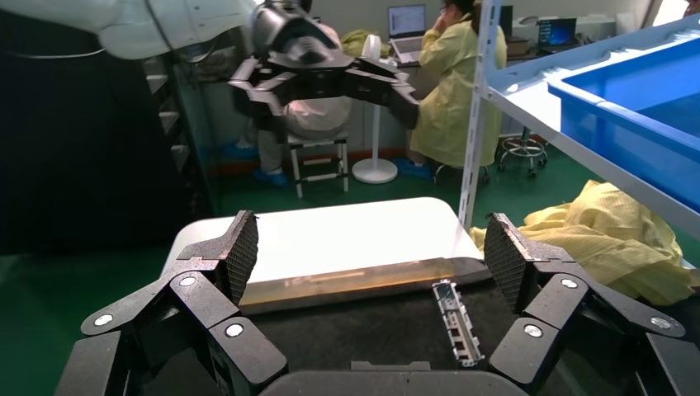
| nearest pick (pixel x=580, y=110, pixel x=290, y=165) | pixel x=580, y=110 |
| pixel x=276, y=209 distance to camera | 2.28 m |
| pixel x=536, y=40 range from camera | 2.60 m |
| distance between pixel x=282, y=304 and pixel x=309, y=247 | 0.16 m |
| pixel x=309, y=247 compared to pixel x=296, y=176, nearer | pixel x=309, y=247 |
| Euclidean pixel x=296, y=176–pixel x=276, y=209 | 0.25 m |
| measured depth of pixel x=282, y=304 | 0.54 m |
